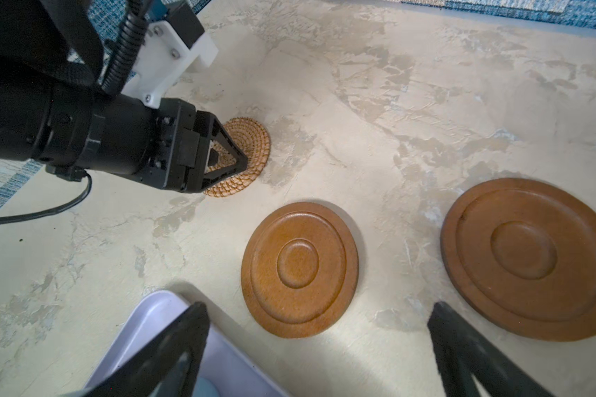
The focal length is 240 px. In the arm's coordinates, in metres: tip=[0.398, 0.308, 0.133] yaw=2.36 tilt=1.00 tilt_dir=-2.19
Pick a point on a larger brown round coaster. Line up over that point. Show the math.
Larger brown round coaster: pixel (534, 257)
Spot straight below the gripper: (352, 322)
Offset right in the picture ≈ 0.138 m
Offset up in the picture ≈ 0.037 m
Picture right, in the arm's axes = (cos(yaw), sin(yaw)) = (cos(2.36), sin(2.36)) = (-0.710, 0.704)
Picture up, in the arm's axes = (-sin(yaw), cos(yaw)) = (-0.704, -0.710)
Move = offset right × picture right + offset up × picture up = 0.138 × (-0.710, 0.704) + 0.037 × (-0.704, -0.710) = (-0.124, 0.071) m
Target = tip + move = (0.398, 0.308) + (-0.124, 0.071) = (0.274, 0.379) m
Length of the move = √((-0.124)² + 0.071²) = 0.143 m
Already lined up (within 0.02 m)? 0.143 ≥ 0.02, so no
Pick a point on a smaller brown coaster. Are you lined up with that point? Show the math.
Smaller brown coaster: pixel (247, 132)
Spot straight below the gripper: (352, 322)
Offset right in the picture ≈ -0.117 m
Offset up in the picture ≈ 0.201 m
Picture right, in the arm's axes = (cos(yaw), sin(yaw)) = (cos(2.36), sin(2.36)) = (-0.710, 0.704)
Picture up, in the arm's axes = (-sin(yaw), cos(yaw)) = (-0.704, -0.710)
Move = offset right × picture right + offset up × picture up = -0.117 × (-0.710, 0.704) + 0.201 × (-0.704, -0.710) = (-0.058, -0.225) m
Target = tip + move = (0.398, 0.308) + (-0.058, -0.225) = (0.340, 0.083) m
Length of the move = √((-0.058)² + (-0.225)²) = 0.232 m
Lined up (within 0.02 m)? 0.232 ≥ 0.02, so no
